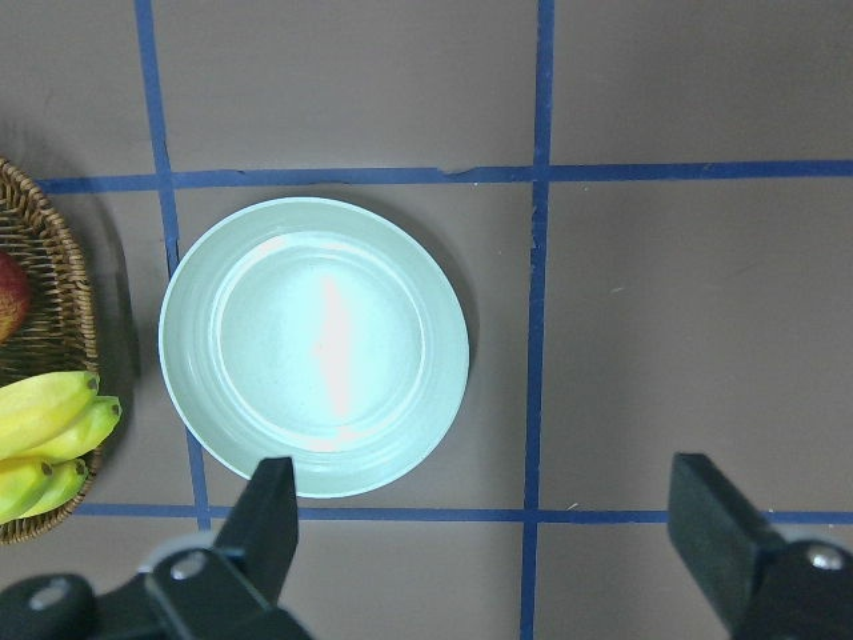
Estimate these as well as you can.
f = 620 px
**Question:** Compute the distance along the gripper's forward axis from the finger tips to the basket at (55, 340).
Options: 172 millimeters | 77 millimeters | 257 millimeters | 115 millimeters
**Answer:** 257 millimeters

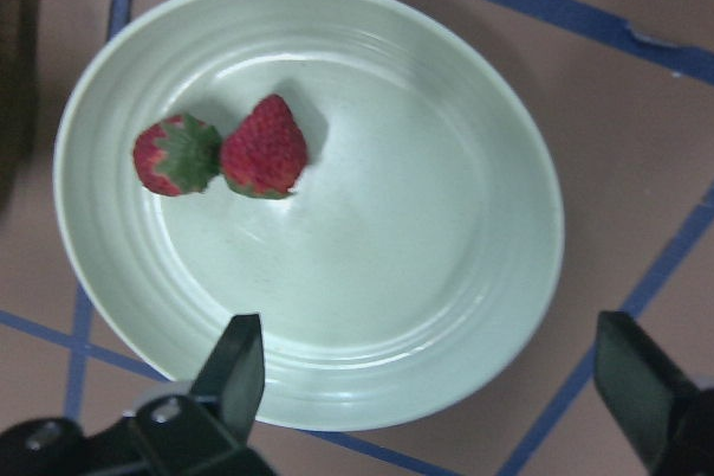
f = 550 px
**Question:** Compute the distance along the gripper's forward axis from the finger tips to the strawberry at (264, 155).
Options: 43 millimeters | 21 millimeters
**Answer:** 43 millimeters

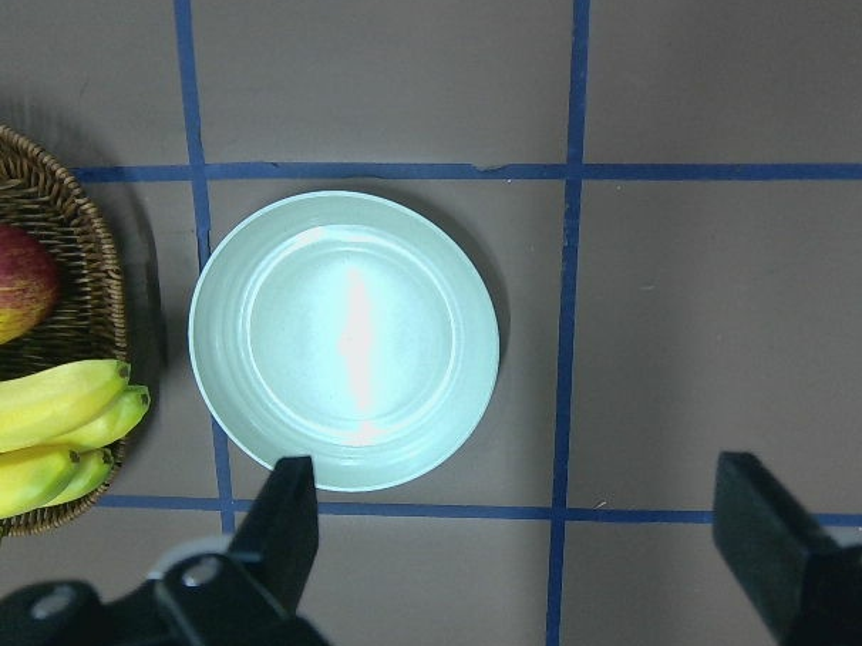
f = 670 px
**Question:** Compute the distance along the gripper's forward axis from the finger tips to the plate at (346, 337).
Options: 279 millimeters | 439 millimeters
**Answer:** 279 millimeters

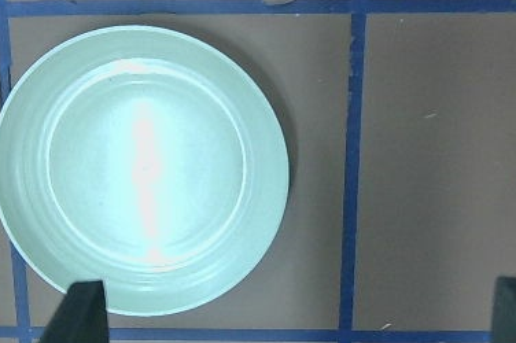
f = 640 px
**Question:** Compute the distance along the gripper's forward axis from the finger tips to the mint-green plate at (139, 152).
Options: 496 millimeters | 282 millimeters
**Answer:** 282 millimeters

